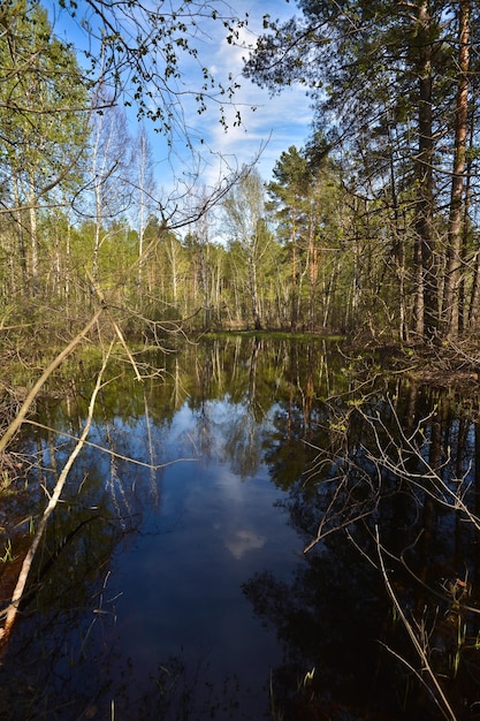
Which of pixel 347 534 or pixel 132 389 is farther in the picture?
pixel 132 389

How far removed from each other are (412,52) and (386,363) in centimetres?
720

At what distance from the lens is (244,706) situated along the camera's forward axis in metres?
2.71

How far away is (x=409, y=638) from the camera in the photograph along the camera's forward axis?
10.6 ft

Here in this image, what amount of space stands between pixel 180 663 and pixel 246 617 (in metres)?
0.74

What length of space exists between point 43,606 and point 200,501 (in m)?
2.58

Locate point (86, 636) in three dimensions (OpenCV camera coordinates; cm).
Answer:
(-126, 227, 321)

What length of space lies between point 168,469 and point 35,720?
4.36 meters

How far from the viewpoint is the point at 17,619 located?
3252 millimetres

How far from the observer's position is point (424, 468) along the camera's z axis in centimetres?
633

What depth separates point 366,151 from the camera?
27.3ft

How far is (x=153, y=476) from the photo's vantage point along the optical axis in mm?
6461

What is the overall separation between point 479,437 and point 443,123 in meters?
7.54

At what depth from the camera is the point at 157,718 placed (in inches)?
102

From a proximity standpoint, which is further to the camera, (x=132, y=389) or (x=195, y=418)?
(x=132, y=389)

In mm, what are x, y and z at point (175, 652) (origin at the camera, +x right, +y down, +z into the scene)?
(-519, 2350, 3129)

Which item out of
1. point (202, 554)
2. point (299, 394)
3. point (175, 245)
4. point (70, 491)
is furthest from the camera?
point (175, 245)

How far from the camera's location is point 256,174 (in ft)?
97.9

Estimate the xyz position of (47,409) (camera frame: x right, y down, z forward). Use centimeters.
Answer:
(-467, 119, 945)

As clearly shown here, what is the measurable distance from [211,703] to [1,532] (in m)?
3.12

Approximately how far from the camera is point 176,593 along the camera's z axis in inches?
151

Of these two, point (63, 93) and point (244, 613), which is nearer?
point (244, 613)

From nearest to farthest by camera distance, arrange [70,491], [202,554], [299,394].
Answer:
[202,554]
[70,491]
[299,394]
